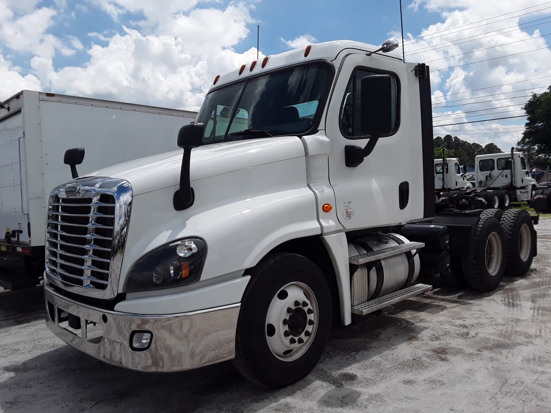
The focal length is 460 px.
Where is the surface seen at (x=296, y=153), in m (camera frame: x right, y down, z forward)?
(0.17, -0.44, 3.79)

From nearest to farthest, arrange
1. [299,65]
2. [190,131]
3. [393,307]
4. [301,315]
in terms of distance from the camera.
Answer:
1. [190,131]
2. [301,315]
3. [299,65]
4. [393,307]

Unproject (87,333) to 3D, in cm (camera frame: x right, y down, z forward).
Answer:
(-136, 92, 331)

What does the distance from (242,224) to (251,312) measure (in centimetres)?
62

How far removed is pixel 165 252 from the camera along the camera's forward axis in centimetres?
294

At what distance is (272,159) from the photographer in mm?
3654

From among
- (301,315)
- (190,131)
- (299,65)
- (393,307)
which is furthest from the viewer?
(393,307)

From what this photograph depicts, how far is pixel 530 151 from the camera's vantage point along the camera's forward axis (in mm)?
69250

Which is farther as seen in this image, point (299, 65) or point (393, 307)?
point (393, 307)

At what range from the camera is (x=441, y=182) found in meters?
25.0

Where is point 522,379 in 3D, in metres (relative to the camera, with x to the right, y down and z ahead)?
(1.95, 1.37, 3.60)

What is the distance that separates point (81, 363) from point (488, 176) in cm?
2301

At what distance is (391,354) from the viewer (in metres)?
4.20

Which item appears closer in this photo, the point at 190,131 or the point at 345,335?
the point at 190,131

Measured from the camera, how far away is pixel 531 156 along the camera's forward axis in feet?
227

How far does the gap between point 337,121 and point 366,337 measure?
2.22 metres

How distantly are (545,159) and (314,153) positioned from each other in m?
76.5

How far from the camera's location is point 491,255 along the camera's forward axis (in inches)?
260

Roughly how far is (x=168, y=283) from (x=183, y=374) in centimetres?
143

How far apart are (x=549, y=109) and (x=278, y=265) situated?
69978 mm

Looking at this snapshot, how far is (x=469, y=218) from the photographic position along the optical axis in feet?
20.4

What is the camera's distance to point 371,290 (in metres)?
4.49

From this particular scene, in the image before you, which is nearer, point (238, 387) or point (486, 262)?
point (238, 387)
